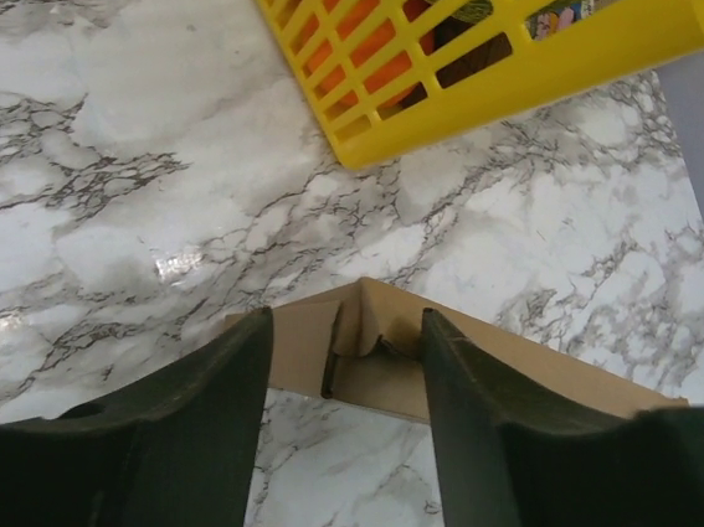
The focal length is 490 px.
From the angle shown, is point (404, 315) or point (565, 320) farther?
point (565, 320)

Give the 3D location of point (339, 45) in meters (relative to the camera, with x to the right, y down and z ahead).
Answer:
(-0.006, -0.109, 0.242)

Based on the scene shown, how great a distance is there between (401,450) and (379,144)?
0.19 metres

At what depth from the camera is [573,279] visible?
1.382ft

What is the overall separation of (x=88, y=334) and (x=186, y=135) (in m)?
0.12

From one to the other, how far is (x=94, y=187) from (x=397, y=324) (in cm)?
17.6

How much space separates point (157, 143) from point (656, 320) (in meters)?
0.48

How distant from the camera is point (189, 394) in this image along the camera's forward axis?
0.08m

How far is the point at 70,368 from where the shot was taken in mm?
228

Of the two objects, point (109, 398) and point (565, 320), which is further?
point (565, 320)

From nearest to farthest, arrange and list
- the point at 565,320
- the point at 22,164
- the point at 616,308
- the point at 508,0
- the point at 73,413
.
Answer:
the point at 73,413, the point at 508,0, the point at 22,164, the point at 565,320, the point at 616,308

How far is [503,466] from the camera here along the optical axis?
0.06m

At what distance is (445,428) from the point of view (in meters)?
0.10

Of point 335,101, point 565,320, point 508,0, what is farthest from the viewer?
point 565,320

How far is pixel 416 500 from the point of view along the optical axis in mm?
313

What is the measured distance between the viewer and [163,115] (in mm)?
264

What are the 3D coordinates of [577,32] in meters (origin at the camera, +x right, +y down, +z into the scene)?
(0.069, -0.071, 0.145)

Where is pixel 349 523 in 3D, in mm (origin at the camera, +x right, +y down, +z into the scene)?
(-1, 155, 288)

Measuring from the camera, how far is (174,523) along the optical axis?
2.91 inches

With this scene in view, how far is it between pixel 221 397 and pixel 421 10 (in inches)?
6.99

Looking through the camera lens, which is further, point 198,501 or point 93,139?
point 93,139

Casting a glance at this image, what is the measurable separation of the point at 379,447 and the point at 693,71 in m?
0.58

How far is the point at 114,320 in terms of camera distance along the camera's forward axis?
24.0cm
